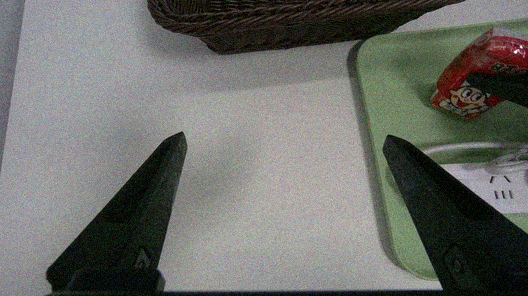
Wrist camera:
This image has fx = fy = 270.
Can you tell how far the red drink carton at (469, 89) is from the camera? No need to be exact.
10 inches
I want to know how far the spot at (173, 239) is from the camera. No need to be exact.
11 inches
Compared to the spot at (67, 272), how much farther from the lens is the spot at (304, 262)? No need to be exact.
8 inches
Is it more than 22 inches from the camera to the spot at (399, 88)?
No
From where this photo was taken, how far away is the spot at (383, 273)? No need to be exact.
10 inches
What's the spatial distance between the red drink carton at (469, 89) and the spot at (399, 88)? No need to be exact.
3 inches
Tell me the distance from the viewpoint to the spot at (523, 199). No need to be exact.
9 inches
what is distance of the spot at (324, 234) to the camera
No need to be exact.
11 inches
